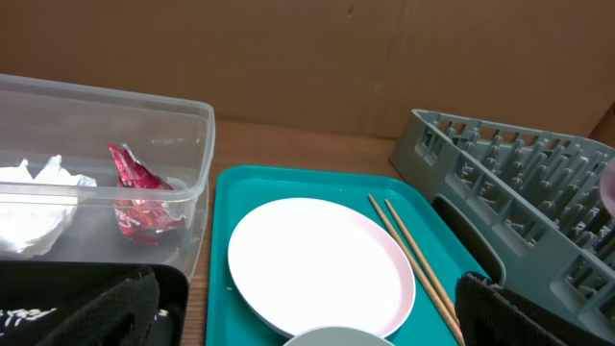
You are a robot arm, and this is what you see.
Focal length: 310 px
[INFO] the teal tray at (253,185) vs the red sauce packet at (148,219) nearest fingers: red sauce packet
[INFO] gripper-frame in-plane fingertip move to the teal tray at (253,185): left by 7.5 cm and down by 12.9 cm
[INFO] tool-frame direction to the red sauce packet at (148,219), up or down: down
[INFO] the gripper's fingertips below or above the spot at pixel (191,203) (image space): below
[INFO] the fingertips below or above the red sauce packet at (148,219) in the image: below
